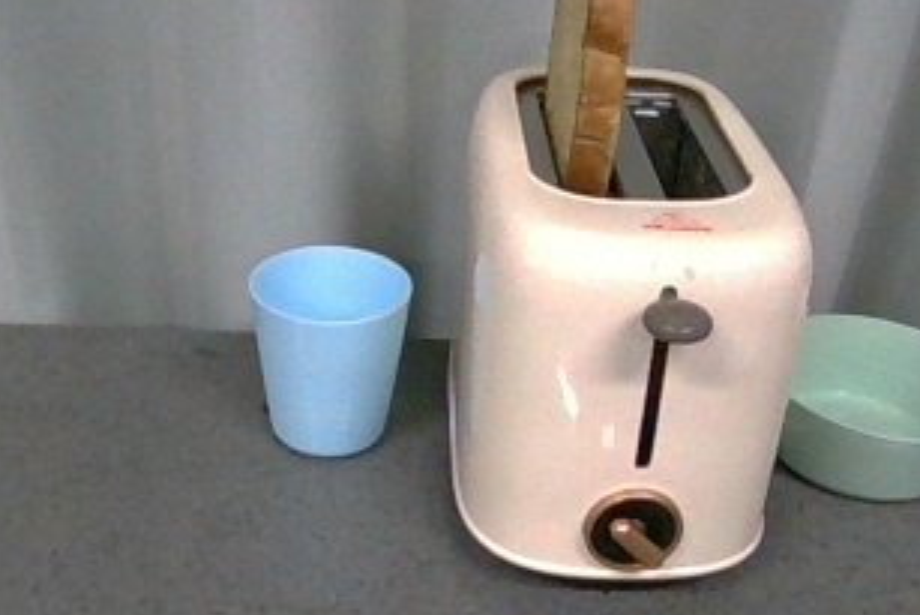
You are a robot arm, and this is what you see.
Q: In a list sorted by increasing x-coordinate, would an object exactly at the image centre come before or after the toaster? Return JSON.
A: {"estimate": "before"}
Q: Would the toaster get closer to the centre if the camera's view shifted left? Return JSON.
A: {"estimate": "no"}
